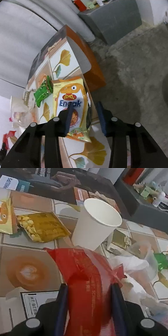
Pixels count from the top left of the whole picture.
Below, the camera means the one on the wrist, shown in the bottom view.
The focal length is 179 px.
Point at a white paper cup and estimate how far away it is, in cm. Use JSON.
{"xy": [96, 225], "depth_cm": 29.0}
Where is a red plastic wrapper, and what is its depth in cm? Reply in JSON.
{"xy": [84, 266], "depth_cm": 11.7}
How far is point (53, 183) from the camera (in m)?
0.610
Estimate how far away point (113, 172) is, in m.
1.017
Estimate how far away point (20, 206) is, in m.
0.342
